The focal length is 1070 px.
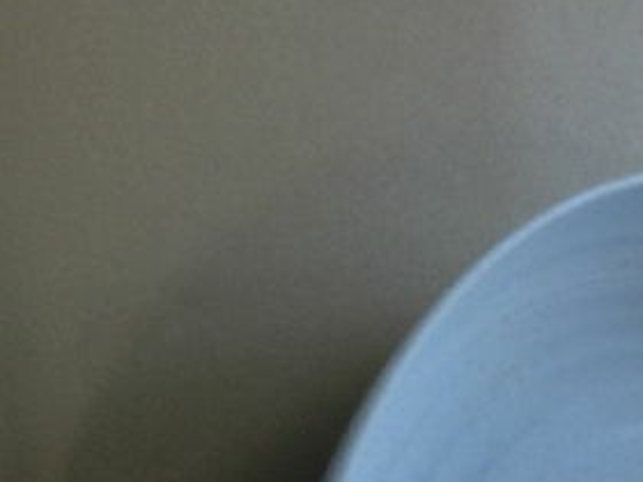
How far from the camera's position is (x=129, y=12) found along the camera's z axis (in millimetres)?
203

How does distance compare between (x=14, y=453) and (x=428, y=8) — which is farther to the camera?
(x=428, y=8)

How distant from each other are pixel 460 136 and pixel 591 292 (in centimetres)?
4.6

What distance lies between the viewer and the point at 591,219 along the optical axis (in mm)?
202

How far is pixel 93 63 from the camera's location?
0.20 m

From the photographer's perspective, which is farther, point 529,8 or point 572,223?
point 529,8

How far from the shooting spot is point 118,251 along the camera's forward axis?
7.47 inches

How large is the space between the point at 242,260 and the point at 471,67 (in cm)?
7.4

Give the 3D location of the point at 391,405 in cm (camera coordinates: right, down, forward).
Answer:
(1.1, 2.7, 17.7)

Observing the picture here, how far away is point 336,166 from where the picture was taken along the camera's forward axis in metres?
0.22

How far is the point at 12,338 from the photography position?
6.95 inches

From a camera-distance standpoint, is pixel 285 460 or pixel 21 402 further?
pixel 285 460

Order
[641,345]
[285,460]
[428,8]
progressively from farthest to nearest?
[428,8]
[641,345]
[285,460]

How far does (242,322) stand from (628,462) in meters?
0.08

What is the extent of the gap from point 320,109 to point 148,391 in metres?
0.07

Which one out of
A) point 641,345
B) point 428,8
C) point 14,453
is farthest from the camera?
point 428,8

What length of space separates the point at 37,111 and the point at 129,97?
0.02 metres

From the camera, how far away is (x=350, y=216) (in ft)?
0.71

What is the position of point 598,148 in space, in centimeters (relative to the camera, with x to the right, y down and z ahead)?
(6.2, -2.1, 25.3)

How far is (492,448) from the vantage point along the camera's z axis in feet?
0.66

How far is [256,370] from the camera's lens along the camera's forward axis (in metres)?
0.20

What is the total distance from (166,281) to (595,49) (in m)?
0.12

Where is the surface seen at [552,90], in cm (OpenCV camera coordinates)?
(5.1, -3.4, 25.0)
